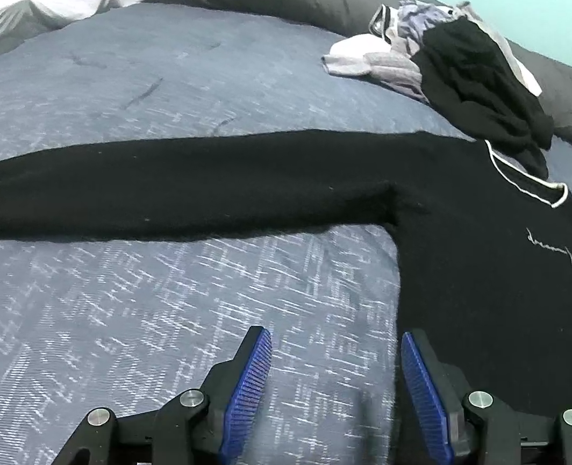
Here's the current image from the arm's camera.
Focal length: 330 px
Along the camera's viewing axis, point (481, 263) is 9.1 in out.
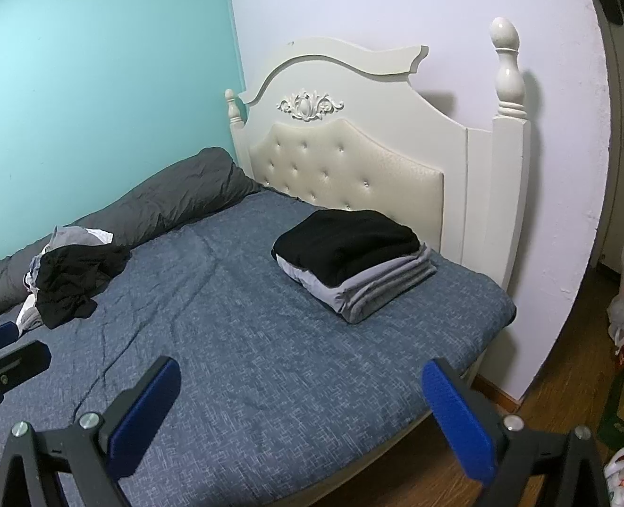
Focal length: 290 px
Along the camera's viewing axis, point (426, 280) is 23.7 in out.
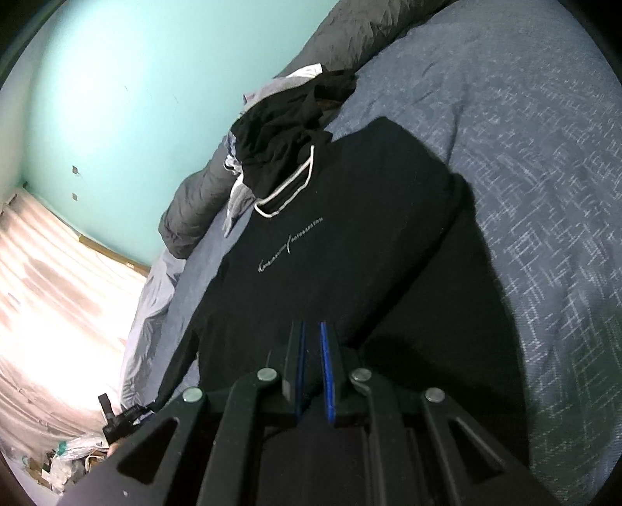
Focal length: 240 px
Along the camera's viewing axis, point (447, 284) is 4.8 in out.
